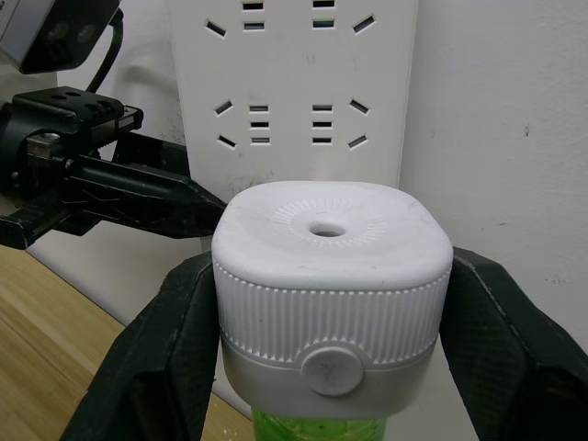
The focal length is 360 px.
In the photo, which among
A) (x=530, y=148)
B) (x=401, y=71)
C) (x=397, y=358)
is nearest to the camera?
(x=397, y=358)

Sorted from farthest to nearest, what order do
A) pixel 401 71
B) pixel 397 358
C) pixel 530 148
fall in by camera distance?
pixel 530 148 → pixel 401 71 → pixel 397 358

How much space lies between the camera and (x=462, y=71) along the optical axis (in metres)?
0.14

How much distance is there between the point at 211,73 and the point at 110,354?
96 mm

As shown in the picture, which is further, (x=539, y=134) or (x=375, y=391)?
(x=539, y=134)

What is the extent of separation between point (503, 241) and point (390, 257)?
0.11 m

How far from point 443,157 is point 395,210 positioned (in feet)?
0.24

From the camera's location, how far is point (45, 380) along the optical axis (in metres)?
0.32

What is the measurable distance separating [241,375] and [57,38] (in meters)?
0.14

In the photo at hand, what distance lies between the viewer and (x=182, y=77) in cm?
12.5

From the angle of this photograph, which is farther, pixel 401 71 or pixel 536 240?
pixel 536 240

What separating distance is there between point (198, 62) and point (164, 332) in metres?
0.09

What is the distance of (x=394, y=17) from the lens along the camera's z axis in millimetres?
111

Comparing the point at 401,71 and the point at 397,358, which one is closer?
the point at 397,358

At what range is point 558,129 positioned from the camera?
0.440ft

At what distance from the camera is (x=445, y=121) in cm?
15.1

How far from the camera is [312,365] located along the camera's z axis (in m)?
0.07

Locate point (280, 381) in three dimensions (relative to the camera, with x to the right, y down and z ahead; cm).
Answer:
(-0.3, 3.5, 7.7)

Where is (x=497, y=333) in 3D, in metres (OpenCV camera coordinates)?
(0.038, 0.022, 0.067)

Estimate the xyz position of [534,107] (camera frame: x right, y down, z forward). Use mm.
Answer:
(91, -42, 135)

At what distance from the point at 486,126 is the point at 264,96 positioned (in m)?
0.09

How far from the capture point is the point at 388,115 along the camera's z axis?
125mm

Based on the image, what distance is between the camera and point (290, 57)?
11.9 centimetres
